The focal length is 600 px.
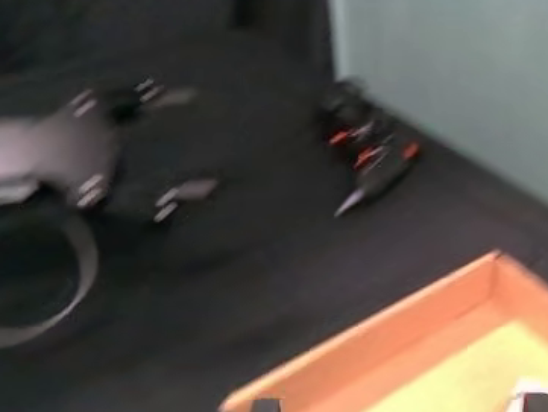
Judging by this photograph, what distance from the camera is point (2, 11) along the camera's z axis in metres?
0.80

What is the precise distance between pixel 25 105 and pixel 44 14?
214 millimetres

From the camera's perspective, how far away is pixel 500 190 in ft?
1.65

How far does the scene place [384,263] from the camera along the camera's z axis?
44.1 centimetres

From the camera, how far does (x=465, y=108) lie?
36.14 inches

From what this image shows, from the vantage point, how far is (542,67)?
0.76 m

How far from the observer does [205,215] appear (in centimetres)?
49.9

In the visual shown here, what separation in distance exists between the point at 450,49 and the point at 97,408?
0.75 metres

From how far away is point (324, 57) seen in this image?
3.769ft

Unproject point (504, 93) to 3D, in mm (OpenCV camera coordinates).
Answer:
(336, -164, 835)

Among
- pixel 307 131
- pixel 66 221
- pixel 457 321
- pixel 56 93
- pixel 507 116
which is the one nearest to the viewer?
pixel 457 321

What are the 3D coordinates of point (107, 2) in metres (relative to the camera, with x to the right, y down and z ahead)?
(-0.227, -0.281, 0.860)

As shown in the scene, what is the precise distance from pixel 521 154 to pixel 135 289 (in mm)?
632

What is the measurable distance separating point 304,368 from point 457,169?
28.3 centimetres

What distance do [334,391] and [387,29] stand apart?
80.6 cm

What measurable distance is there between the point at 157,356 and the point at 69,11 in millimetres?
609

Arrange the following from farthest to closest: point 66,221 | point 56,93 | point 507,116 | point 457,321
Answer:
point 507,116
point 56,93
point 66,221
point 457,321

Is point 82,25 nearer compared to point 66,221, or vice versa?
point 66,221

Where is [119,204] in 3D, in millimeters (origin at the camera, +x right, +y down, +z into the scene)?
(-87, -1, 355)

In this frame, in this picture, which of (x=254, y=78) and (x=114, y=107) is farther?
(x=254, y=78)

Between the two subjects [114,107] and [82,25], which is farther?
[82,25]

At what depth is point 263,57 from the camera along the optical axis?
74.4 centimetres

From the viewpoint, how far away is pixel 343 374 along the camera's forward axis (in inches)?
13.73
